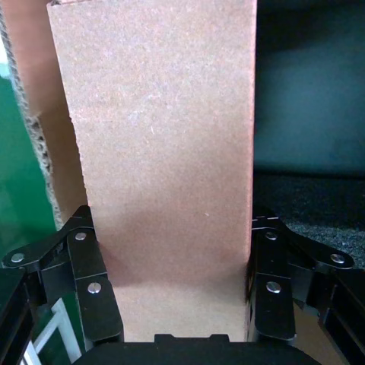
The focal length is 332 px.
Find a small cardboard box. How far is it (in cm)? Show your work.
Pixel: (163, 152)
Edge pixels: (82, 170), (252, 170)
Size in the image = 252 − 82 = 170 px
Physical size ≈ 5.7 cm
Depth = focal length × physical size / size in the image = 332 × 5.7 / 170 = 11.1 cm
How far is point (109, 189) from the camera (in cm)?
11.7
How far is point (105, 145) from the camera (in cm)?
11.1
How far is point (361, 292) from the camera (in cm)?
9.8
